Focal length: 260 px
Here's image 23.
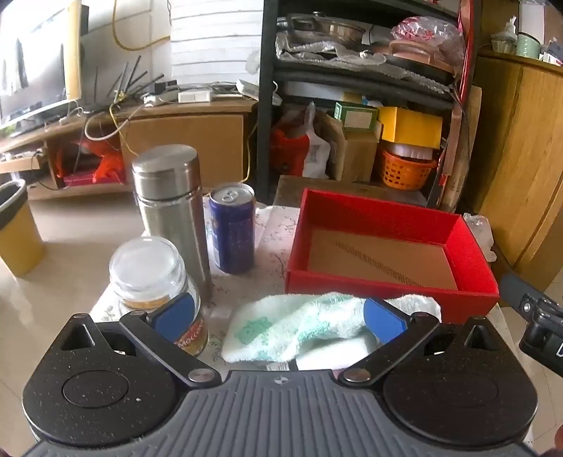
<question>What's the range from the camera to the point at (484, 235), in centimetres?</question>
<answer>57.9 centimetres</answer>
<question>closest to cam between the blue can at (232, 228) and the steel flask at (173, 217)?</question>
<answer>The steel flask</answer>
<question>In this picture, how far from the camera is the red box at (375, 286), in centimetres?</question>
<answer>26.4 centimetres</answer>
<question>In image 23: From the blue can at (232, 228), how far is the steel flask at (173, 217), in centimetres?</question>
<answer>9.1 centimetres</answer>
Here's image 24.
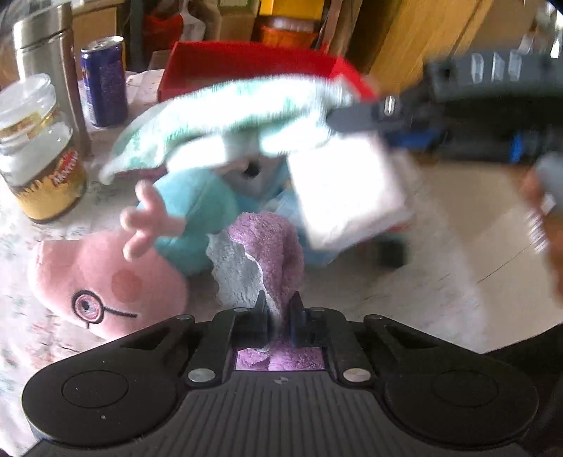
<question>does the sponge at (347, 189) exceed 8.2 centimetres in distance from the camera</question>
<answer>Yes</answer>
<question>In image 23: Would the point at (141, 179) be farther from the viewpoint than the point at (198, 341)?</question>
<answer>No</answer>
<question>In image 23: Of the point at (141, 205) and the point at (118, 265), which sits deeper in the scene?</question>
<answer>The point at (141, 205)</answer>
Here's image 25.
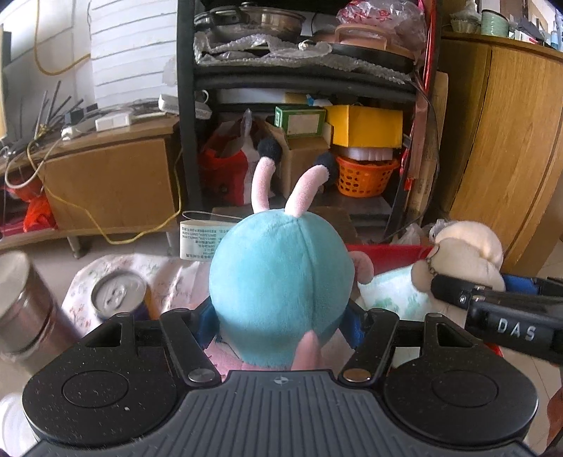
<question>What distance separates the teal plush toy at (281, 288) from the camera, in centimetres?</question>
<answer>9.5 centimetres</answer>
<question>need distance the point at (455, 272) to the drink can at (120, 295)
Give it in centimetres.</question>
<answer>24.8 centimetres</answer>
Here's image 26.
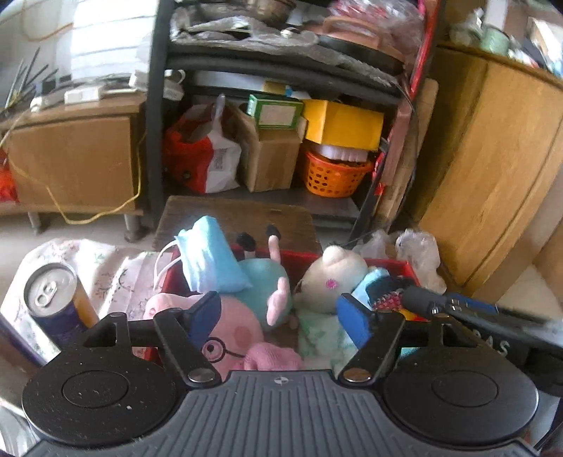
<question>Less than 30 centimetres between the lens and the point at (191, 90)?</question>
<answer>No</answer>
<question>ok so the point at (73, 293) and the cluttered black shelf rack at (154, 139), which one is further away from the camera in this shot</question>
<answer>The cluttered black shelf rack at (154, 139)</answer>
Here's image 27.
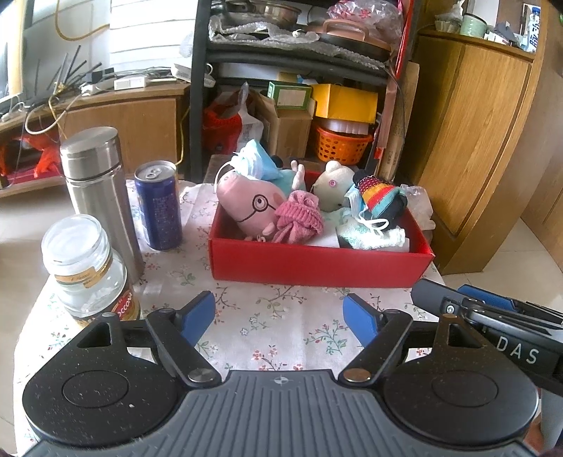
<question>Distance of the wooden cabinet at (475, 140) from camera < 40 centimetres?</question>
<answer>No</answer>
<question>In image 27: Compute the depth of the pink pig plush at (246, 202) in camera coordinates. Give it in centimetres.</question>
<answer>30.4 centimetres</answer>
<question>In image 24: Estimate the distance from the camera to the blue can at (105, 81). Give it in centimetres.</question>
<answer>20.8 centimetres</answer>
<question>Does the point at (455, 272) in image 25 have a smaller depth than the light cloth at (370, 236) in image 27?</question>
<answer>Yes</answer>
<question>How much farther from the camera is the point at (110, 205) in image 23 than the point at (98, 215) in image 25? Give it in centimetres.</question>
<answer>35.0 centimetres</answer>
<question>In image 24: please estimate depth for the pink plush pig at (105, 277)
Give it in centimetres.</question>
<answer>11.4 centimetres</answer>
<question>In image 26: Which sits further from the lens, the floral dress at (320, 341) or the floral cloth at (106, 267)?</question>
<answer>The floral cloth</answer>
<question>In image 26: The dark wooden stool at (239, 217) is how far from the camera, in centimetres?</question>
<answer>44.6 centimetres</answer>
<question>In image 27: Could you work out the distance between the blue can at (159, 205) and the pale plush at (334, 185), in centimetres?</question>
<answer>24.8 centimetres</answer>
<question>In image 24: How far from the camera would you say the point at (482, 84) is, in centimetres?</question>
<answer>5.6 centimetres</answer>
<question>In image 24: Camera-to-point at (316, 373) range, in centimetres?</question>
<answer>6.1 centimetres</answer>
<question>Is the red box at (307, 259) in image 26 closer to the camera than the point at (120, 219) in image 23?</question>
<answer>Yes</answer>
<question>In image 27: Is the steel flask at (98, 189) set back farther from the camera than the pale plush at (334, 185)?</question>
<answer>No</answer>
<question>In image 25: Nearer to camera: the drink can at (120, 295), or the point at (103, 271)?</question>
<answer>The drink can at (120, 295)</answer>
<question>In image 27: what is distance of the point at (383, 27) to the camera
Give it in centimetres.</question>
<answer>52.1 centimetres</answer>
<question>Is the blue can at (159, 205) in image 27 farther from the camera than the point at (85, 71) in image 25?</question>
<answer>No</answer>
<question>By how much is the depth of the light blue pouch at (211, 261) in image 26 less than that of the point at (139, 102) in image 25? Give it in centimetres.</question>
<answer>40.7 centimetres</answer>
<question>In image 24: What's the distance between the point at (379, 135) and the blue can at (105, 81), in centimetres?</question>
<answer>29.1 centimetres</answer>
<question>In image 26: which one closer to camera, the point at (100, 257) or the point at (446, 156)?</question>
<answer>The point at (100, 257)</answer>
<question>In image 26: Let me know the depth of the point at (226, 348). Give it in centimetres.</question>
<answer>17.3 centimetres</answer>
